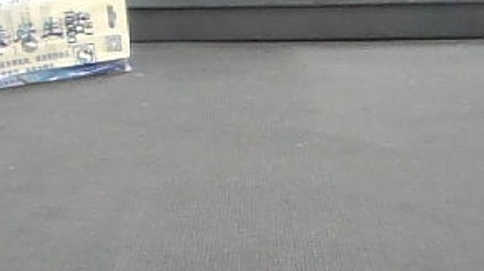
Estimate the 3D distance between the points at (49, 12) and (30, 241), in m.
0.416
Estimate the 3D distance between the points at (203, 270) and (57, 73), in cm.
46.7
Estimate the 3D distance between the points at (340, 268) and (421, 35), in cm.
63.6
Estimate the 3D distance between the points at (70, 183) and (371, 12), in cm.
56.1
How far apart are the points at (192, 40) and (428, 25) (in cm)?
28.5
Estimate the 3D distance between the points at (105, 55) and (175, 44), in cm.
16.7
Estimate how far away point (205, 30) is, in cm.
100.0
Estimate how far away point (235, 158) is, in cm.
59.9
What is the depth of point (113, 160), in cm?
60.0
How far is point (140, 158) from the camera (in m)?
0.606
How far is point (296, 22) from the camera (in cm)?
98.8
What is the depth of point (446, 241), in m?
0.461
